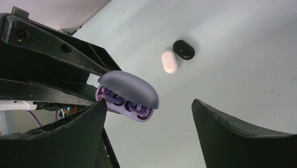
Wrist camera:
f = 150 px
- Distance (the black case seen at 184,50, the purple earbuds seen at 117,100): 30.1 cm
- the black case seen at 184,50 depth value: 40.4 cm
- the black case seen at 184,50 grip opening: 4.0 cm
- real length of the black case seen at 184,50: 6.6 cm
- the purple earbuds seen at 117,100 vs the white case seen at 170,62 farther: The white case
